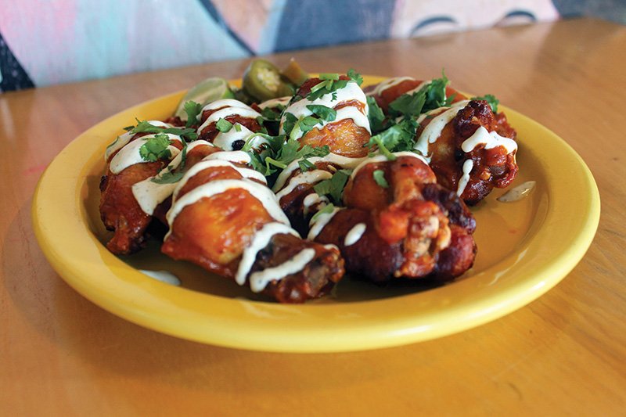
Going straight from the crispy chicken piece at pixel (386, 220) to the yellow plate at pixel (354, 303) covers 4 cm.
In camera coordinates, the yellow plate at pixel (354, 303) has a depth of 32 cm.
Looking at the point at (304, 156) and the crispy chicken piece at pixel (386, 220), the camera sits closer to the crispy chicken piece at pixel (386, 220).
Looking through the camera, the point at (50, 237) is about 36 cm away.
